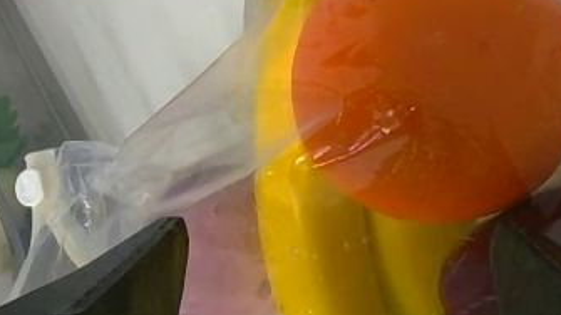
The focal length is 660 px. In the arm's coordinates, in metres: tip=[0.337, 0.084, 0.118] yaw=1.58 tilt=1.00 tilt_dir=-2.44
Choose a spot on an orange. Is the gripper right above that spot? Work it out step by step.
Orange: at (441, 76)
Spot straight below the gripper: (370, 221)
Error right in the picture ≈ 0.016 m
Error up in the picture ≈ 0.035 m
Picture right, in the arm's axes = (cos(yaw), sin(yaw)) = (cos(1.58), sin(1.58)) = (-0.009, 1.000)
Picture up, in the arm's axes = (-sin(yaw), cos(yaw)) = (-1.000, -0.009)
Move = error right × picture right + error up × picture up = 0.016 × (-0.009, 1.000) + 0.035 × (-1.000, -0.009) = (-0.035, 0.016) m
Target = tip + move = (0.337, 0.084) + (-0.035, 0.016) = (0.302, 0.100) m
Length of the move = √((-0.035)² + 0.016²) = 0.038 m
Lined up (within 0.02 m)? 0.038 ≥ 0.02, so no
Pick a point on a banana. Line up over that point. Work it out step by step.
Banana: at (313, 230)
Spot straight below the gripper: (370, 221)
Error right in the picture ≈ -0.015 m
Error up in the picture ≈ -0.005 m
Picture right, in the arm's axes = (cos(yaw), sin(yaw)) = (cos(1.58), sin(1.58)) = (-0.009, 1.000)
Picture up, in the arm's axes = (-sin(yaw), cos(yaw)) = (-1.000, -0.009)
Move = error right × picture right + error up × picture up = -0.015 × (-0.009, 1.000) + (-0.005) × (-1.000, -0.009) = (0.005, -0.015) m
Target = tip + move = (0.337, 0.084) + (0.005, -0.015) = (0.342, 0.069) m
Length of the move = √(0.005² + (-0.015)²) = 0.016 m
Lined up before the move (within 0.02 m)? 0.016 < 0.02, so yes
